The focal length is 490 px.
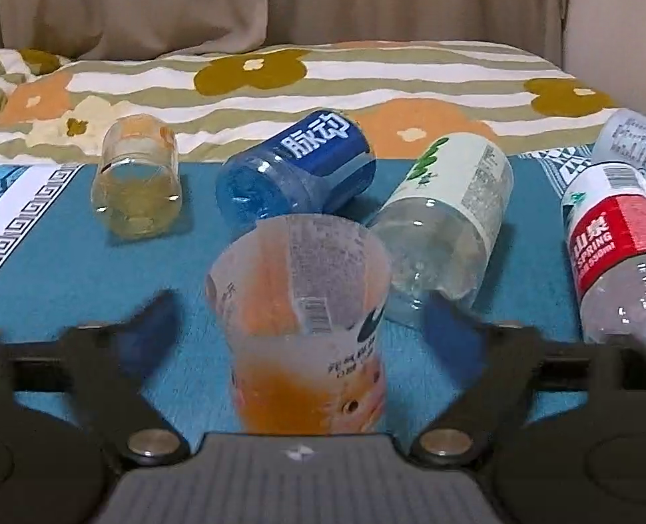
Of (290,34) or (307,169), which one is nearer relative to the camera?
(307,169)

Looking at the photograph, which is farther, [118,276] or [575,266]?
[118,276]

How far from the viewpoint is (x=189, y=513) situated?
4.9cm

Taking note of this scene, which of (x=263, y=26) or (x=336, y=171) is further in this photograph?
(x=263, y=26)

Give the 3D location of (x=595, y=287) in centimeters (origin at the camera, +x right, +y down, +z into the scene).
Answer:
(12.3, 1.6, 20.2)

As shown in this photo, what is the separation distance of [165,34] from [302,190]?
128.2 centimetres

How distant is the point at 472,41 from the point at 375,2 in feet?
0.99

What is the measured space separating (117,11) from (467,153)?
4.537 ft

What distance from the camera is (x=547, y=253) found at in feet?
0.93

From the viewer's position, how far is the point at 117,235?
321mm

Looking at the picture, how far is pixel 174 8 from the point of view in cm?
123.1

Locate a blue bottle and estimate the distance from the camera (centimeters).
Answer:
[298,171], 26.5 centimeters

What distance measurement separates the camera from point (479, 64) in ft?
3.46

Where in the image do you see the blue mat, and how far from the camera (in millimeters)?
(38, 291), 276 millimeters

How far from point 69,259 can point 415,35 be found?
131.8 centimetres

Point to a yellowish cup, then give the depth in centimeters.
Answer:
(138, 185), 29.5 centimeters

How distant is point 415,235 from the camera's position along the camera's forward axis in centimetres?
23.3

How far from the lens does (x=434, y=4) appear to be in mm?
1284

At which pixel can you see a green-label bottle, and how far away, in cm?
[444, 225], 22.6 cm

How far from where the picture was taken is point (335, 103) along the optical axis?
36.45 inches

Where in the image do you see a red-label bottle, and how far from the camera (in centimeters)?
(631, 258), 19.0 centimeters

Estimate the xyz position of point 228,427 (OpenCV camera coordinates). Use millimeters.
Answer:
(-40, 74, 206)
